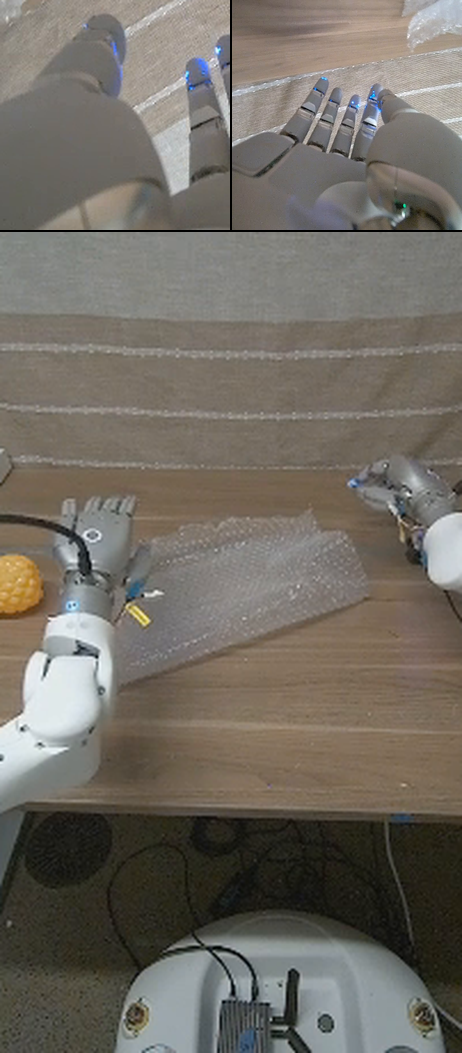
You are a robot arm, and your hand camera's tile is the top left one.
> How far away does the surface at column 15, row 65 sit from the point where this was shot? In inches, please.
The surface at column 15, row 65 sits about 24.8 in away.
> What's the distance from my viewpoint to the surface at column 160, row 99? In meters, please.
The surface at column 160, row 99 sits about 0.596 m away.
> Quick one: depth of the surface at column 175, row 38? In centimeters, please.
About 55.9 cm from the camera.
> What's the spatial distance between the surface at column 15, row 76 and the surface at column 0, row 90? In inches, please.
Around 1.3 in, point to point.
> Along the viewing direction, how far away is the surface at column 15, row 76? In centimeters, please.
It's roughly 63.6 cm from the lens.
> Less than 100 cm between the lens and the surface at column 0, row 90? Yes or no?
Yes.
